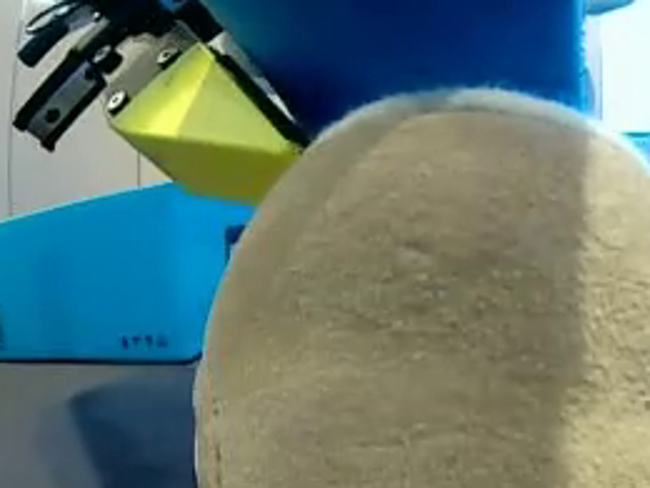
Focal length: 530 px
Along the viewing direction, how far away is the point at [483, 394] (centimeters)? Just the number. 5
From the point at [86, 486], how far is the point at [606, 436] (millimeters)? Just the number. 241
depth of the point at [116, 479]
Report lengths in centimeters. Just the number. 22
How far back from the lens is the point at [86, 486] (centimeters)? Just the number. 22
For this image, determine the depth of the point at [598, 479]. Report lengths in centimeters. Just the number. 5
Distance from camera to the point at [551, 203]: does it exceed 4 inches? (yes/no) No
